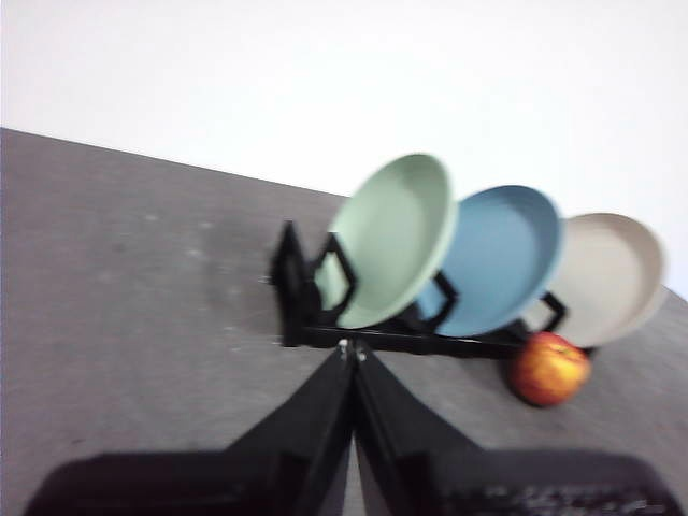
Input: The beige plate at (x=613, y=277) — depth? (in cm) Digits only.
Output: 61.8
Input: The blue plate at (x=502, y=259) — depth? (in cm) Digits only.
Output: 55.6
Input: The green plate at (x=395, y=240) — depth? (in cm) Digits only.
Output: 52.2
Input: The black plate rack at (x=296, y=291) — depth? (in cm) Digits only.
Output: 46.0
Input: Pixel (x=103, y=337) — depth? (in cm) Digits only.
Output: 40.2
Input: Pixel (x=560, y=188) — depth? (in cm) Digits only.
Output: 96.1
